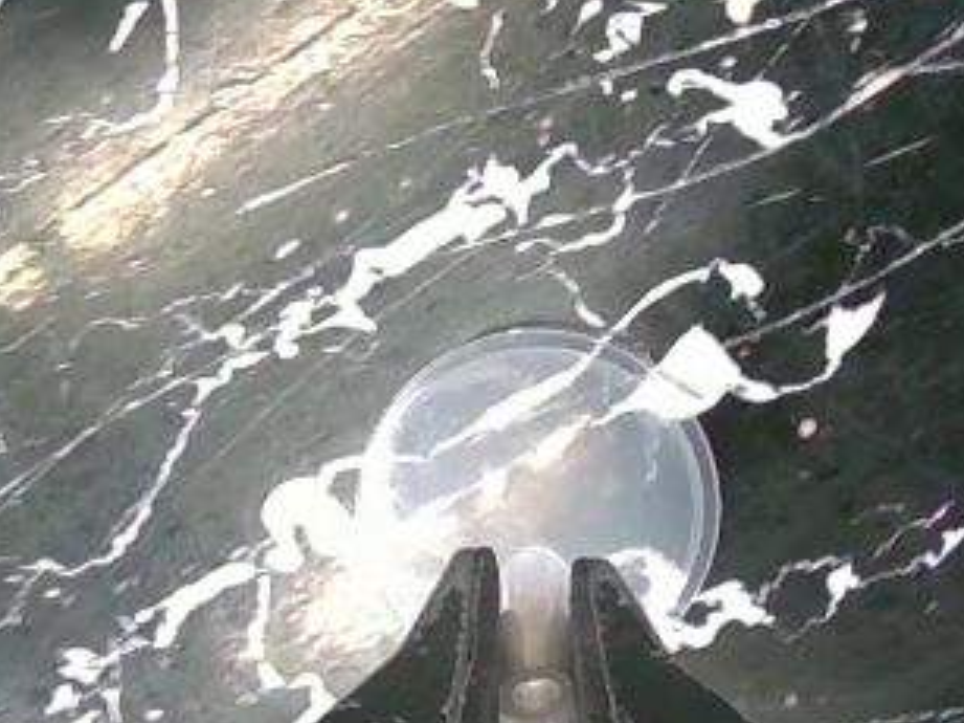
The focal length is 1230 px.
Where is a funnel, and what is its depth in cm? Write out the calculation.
Pixel: (525, 447)
Opposite edges: (384, 592), (668, 419)
Apparent span = √((668 − 384)² + (592 − 419)²) = 333 px
Physical span ≈ 6.3 cm
Depth = focal length × physical span ÷ apparent span = 1230 × 6.3 ÷ 333 = 23.3 cm
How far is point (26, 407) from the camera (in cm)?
24.2
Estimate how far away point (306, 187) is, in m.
0.228
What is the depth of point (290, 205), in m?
0.229
